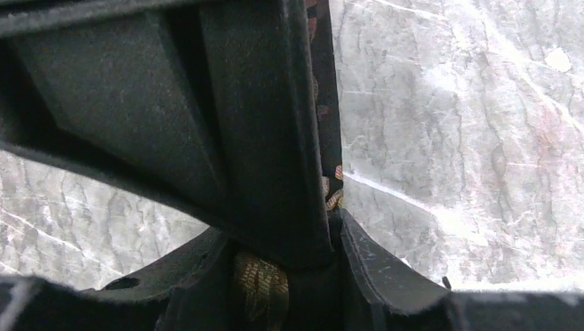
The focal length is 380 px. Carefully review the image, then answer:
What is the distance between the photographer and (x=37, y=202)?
0.169m

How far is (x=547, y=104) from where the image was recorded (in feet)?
0.494

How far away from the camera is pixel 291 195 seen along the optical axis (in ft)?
0.287

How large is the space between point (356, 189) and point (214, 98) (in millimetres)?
94

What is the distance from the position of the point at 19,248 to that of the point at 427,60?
7.48 inches

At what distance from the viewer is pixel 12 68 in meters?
0.066

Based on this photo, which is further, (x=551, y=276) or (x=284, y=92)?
(x=551, y=276)

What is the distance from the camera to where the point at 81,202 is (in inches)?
6.55

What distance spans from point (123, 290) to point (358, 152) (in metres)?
0.107

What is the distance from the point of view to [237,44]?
6.6cm

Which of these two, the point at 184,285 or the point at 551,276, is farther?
the point at 551,276

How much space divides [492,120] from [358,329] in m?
0.113

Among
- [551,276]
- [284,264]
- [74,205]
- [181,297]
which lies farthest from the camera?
[74,205]

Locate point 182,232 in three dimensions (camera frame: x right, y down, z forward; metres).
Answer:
(-0.045, 0.028, 0.160)

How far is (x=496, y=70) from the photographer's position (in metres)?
0.155

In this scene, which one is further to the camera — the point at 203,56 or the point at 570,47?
the point at 570,47

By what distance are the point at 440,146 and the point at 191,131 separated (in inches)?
4.40

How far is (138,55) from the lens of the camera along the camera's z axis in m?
0.065

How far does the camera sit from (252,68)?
0.069 metres

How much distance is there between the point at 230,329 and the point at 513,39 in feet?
0.509

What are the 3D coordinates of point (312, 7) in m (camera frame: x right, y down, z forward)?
(0.008, -0.060, 0.146)

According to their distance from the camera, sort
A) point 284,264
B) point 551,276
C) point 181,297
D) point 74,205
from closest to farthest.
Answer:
1. point 181,297
2. point 284,264
3. point 551,276
4. point 74,205

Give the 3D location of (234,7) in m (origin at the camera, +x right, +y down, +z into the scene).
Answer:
(-0.009, -0.026, 0.063)
